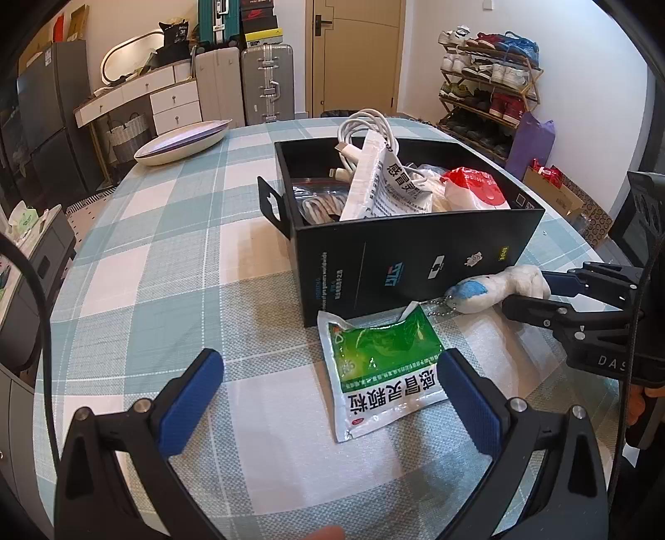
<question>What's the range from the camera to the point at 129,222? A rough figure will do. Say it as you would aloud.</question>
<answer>twenty-three centimetres</answer>
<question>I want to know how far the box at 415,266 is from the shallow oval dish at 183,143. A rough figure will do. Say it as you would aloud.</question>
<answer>thirty-nine centimetres</answer>
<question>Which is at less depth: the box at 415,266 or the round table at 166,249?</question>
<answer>the box</answer>
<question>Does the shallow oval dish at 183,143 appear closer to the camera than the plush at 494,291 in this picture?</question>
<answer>no</answer>
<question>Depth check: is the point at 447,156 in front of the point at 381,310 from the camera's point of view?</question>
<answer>no</answer>
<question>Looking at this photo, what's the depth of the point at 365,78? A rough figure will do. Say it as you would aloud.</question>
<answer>one hundred eighty-six centimetres</answer>
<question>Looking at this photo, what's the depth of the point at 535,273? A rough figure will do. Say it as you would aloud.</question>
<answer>fifteen centimetres</answer>
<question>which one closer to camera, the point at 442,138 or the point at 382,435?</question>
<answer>the point at 382,435</answer>
